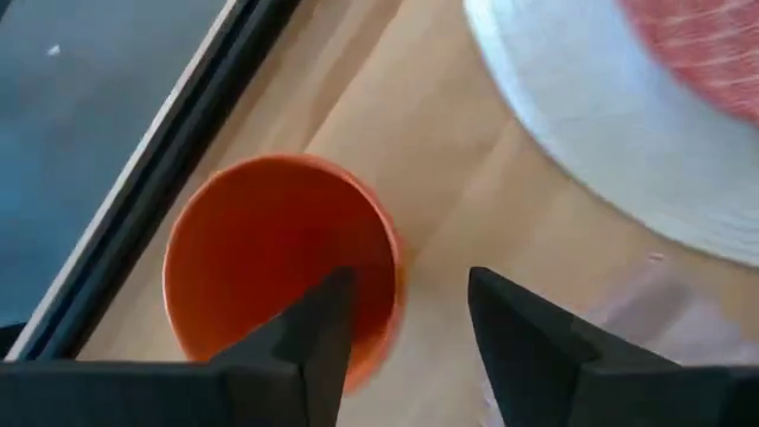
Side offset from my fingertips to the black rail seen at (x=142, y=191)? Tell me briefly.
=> Maybe 16.8 centimetres left.
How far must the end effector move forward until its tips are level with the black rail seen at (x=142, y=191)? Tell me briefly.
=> Roughly 14.4 centimetres ahead of the tips.
